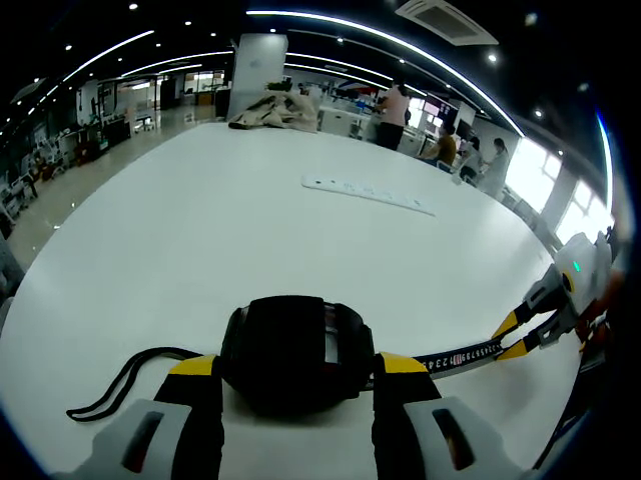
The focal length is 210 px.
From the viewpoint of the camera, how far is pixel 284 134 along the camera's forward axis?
674mm

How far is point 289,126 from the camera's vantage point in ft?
2.47

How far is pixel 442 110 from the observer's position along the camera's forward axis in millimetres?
2270

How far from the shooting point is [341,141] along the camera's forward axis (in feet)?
2.44

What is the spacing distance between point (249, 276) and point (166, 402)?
0.16 meters

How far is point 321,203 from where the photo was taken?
33.6 cm

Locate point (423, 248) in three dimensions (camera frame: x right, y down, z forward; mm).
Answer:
(185, -8, 303)

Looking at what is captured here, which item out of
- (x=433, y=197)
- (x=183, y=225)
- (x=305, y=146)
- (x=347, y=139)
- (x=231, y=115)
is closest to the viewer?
(x=183, y=225)

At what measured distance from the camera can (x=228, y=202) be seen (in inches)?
11.59

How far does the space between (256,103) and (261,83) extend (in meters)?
4.34

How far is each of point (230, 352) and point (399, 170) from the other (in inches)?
27.38

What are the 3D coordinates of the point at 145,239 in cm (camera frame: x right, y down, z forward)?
(-20.3, -1.8, 21.1)

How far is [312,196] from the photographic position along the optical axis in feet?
1.14

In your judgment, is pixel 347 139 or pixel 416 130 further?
pixel 416 130

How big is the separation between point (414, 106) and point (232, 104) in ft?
10.36

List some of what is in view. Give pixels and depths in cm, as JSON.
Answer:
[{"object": "tape measure", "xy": [288, 345], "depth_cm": 8.0}]

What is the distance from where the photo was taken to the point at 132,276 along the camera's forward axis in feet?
0.56

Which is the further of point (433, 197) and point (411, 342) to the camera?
point (433, 197)
